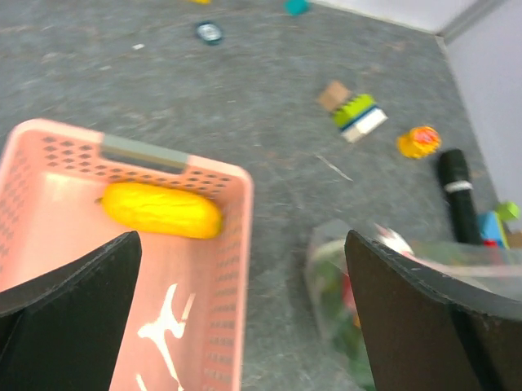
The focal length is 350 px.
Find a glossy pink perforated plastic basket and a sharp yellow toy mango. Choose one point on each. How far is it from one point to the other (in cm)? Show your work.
Glossy pink perforated plastic basket: at (44, 223), depth: about 34.0 cm
Sharp yellow toy mango: at (157, 209), depth: about 34.5 cm
Offset across the image: about 10.9 cm
Depth offset = 34.5 - 34.0 = 0.5 cm
Straight-line distance = sqrt(offset across the image^2 + depth offset^2) = sqrt(10.9^2 + 0.5^2) = 10.9 cm
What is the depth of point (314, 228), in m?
0.47
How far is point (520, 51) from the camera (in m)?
0.66
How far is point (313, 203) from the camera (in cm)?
47.8
